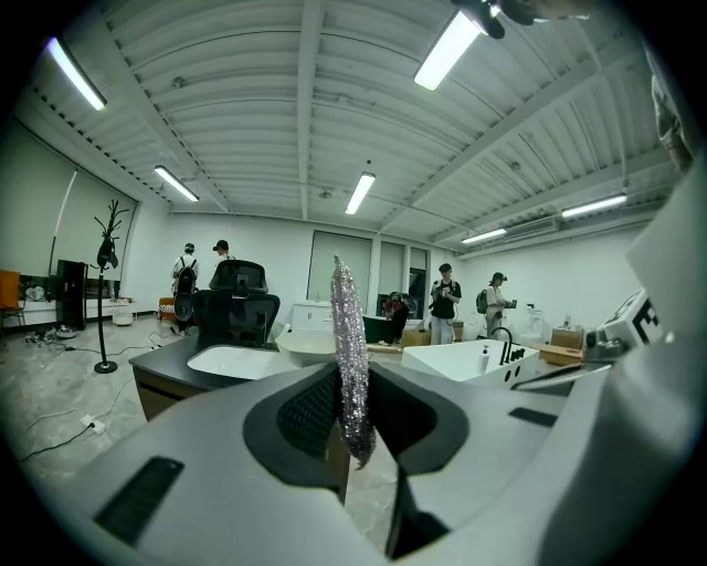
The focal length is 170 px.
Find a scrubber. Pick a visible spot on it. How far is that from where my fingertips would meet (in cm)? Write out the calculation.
Where the fingertips would meet: pixel (362, 358), depth ≈ 11.0 cm
Scrubber: pixel (348, 354), depth ≈ 9.5 cm
Ahead = object depth - fingertip depth = 9.5 - 11.0 = -1.5 cm
Right of the fingertips ≈ -1.0 cm
Down from the fingertips ≈ -1.0 cm
Distance = √(ahead² + right² + down²) = √((-1.5)² + (-1.0)² + (-1.0)²) = 2.1 cm
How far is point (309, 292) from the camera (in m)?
3.917
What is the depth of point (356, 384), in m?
0.089
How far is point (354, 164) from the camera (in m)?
2.112
